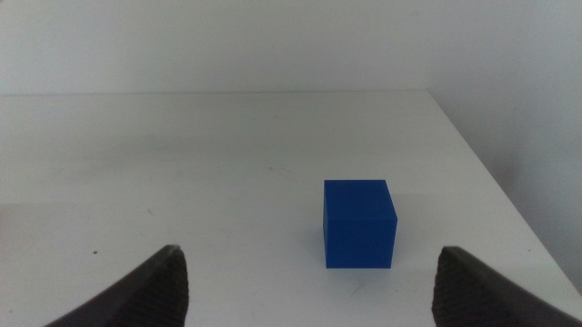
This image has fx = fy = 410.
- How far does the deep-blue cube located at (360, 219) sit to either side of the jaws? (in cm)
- 4.4 cm right
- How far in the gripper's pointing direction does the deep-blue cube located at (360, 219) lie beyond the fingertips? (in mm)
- 163 mm
